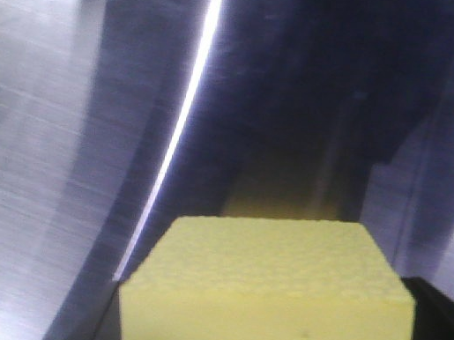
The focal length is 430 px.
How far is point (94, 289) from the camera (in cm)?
16.8
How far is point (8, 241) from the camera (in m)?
0.168
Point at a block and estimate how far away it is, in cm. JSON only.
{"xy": [265, 321], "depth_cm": 6.8}
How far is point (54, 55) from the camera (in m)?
0.157
